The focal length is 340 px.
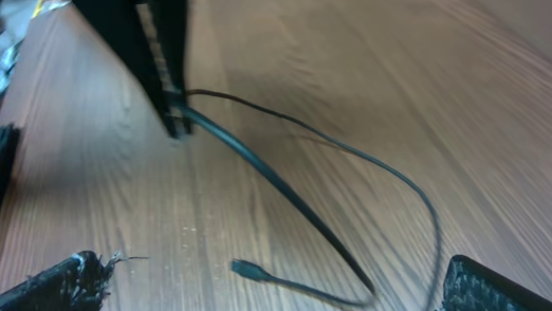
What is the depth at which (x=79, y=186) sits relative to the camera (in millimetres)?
478

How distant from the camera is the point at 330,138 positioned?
415 millimetres

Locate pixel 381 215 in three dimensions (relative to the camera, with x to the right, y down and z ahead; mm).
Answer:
(107, 61, 349)

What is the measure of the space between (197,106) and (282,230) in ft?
0.782

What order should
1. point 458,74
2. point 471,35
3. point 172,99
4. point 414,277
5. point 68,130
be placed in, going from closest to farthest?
point 172,99 → point 414,277 → point 458,74 → point 471,35 → point 68,130

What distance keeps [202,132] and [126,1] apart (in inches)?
13.59

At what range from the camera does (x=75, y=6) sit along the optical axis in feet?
0.425

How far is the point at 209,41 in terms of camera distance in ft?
1.917

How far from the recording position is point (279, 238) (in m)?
0.365

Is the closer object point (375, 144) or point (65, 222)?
point (375, 144)

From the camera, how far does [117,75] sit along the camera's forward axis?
600 millimetres

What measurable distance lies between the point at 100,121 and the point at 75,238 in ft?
0.640

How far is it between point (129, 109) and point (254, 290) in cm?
35.5

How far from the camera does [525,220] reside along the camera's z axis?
1.026 feet

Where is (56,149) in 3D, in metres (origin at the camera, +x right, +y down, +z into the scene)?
(-0.342, -0.009, 0.534)

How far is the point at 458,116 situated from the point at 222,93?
1.033 feet

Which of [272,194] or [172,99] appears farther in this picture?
[272,194]

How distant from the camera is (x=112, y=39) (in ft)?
0.454

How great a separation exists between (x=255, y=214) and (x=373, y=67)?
25.2 centimetres

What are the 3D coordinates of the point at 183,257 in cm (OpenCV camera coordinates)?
(-10.1, 11.2, 38.1)

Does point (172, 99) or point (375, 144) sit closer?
point (172, 99)

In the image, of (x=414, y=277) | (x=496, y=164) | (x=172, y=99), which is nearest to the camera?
(x=172, y=99)

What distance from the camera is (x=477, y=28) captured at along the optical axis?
17.74 inches
